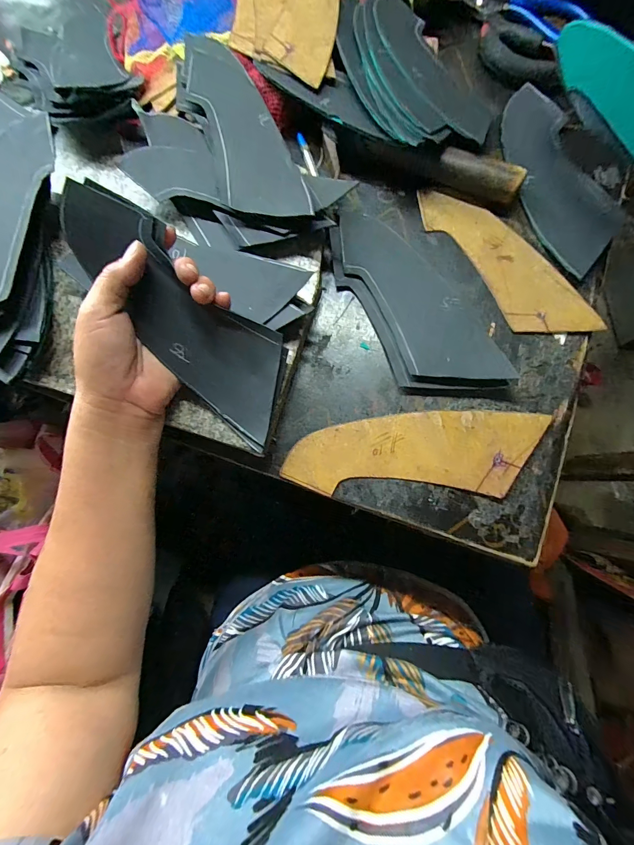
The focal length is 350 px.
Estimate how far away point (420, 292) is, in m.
0.291
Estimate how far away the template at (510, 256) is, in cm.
30.3
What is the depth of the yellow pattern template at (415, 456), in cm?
27.5
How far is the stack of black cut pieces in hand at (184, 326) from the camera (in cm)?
25.7
